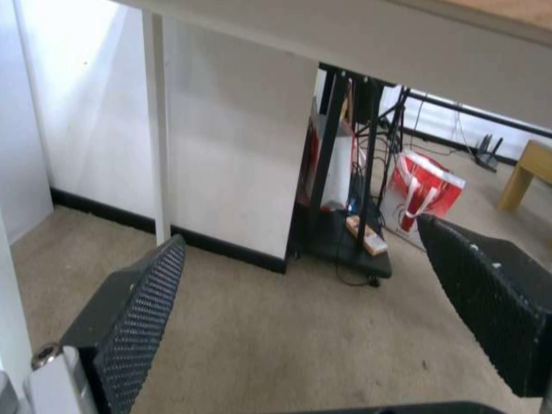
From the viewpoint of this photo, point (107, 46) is 83.7 cm away.
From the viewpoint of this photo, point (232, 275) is 99.5 cm away.
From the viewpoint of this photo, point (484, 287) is 8.1 cm away.
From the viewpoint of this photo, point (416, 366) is 88.4 cm away.
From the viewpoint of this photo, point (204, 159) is 92.8 cm away.
